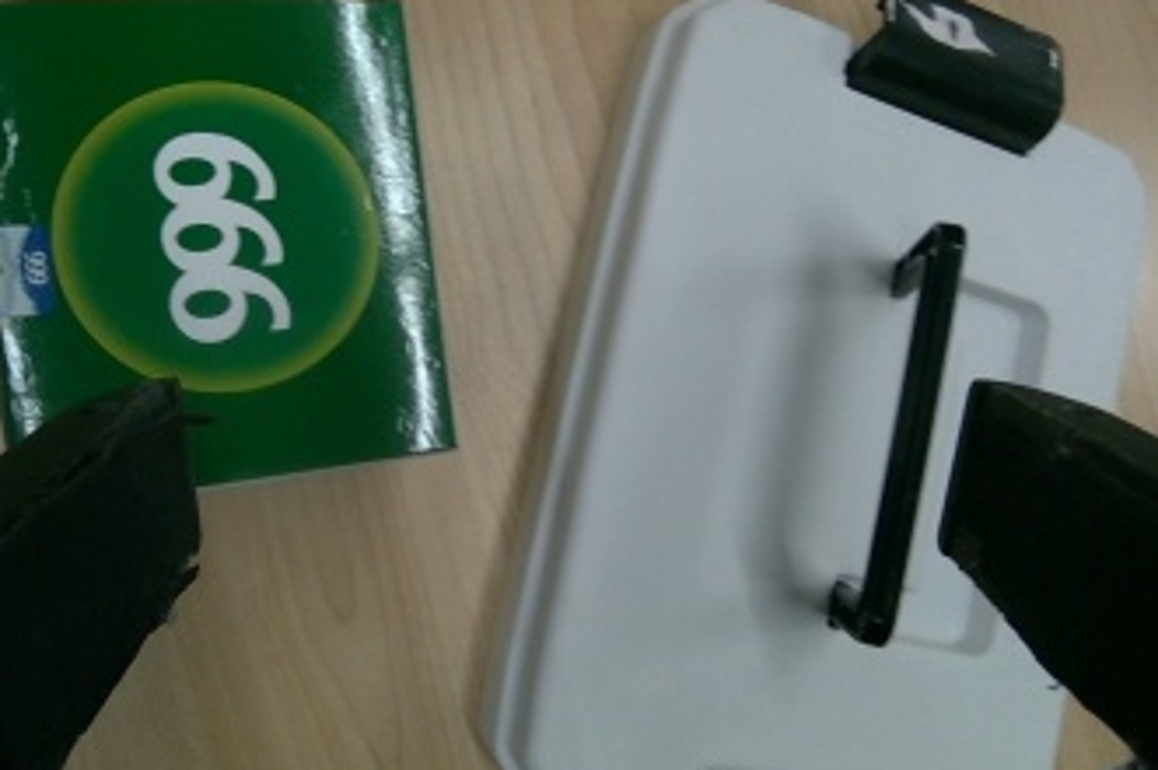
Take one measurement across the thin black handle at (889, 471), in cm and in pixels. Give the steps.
Actual span: about 10.1 cm
Edges: (857, 639), (937, 226)
Apparent span = sqrt((937 - 857)^2 + (639 - 226)^2) = 421 px
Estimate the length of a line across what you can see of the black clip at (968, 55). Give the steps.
Actual span: about 3.4 cm
Edges: (939, 122), (987, 13)
Apparent span = sqrt((987 - 939)^2 + (122 - 13)^2) = 119 px
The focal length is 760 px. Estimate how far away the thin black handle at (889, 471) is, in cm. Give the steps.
Depth = focal length * actual span / apparent span = 760 * 10.1 / 421 = 18.2 cm
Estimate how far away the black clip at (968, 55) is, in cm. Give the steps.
Depth = focal length * actual span / apparent span = 760 * 3.4 / 119 = 21.7 cm
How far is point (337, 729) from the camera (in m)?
0.21
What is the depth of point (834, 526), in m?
0.21
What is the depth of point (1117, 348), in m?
0.24
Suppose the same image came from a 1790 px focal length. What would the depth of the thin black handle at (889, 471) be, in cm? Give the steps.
Depth = focal length * actual span / apparent span = 1790 * 10.1 / 421 = 42.9 cm
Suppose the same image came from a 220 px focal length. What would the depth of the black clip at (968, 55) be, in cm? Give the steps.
Depth = focal length * actual span / apparent span = 220 * 3.4 / 119 = 6.3 cm
